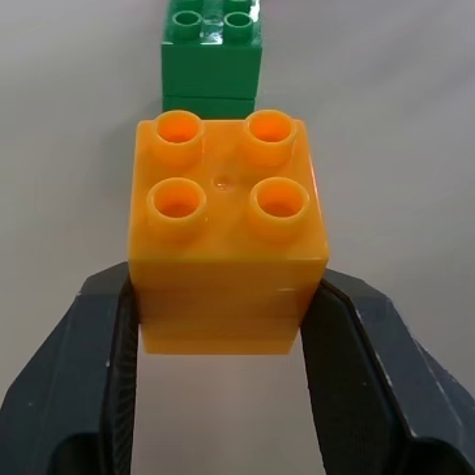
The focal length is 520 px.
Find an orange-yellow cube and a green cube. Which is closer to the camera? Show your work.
Orange-yellow cube: pixel (226, 232), depth ≈ 8.5 cm
Green cube: pixel (213, 50), depth ≈ 17.1 cm
Compare the depths: 8.5 < 17.1
Closer: orange-yellow cube
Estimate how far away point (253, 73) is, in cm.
17.5
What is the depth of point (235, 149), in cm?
9.6
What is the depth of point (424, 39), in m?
0.231
